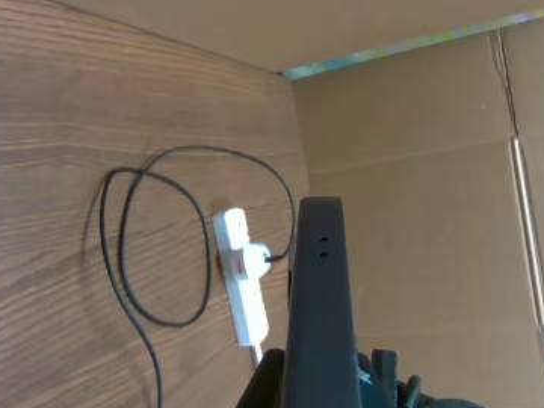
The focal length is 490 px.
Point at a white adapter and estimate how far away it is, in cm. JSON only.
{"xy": [242, 254], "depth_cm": 70.8}
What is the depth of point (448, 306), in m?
1.031
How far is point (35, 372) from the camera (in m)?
0.434
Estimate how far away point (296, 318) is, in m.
0.086
